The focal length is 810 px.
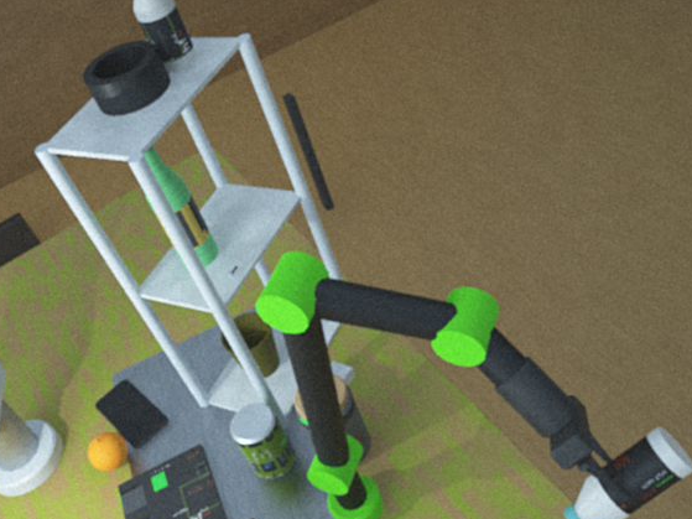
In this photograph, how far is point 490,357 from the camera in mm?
877

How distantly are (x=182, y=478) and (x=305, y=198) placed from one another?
500mm

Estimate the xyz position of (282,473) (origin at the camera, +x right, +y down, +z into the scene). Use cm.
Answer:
(-10.0, 34.0, 127.8)

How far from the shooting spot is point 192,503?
1277mm

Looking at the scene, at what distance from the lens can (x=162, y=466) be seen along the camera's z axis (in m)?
1.345

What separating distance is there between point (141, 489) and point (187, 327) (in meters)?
0.363

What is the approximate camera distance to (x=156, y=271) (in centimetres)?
126.4

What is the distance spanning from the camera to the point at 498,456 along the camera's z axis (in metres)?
1.212

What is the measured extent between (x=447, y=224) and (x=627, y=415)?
3.265ft

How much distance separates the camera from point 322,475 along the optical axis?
1.090 metres

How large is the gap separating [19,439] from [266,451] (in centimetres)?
46.3

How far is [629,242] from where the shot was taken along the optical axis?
8.764ft

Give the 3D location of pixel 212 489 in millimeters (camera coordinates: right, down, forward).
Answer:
(-214, 369, 1286)

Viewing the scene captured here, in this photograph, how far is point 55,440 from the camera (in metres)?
1.422

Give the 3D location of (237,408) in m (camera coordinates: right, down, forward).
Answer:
(-0.189, 0.258, 1.398)

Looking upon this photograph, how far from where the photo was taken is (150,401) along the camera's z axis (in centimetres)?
145.9

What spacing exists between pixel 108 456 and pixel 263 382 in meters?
0.312

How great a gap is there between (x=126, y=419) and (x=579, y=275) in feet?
5.449
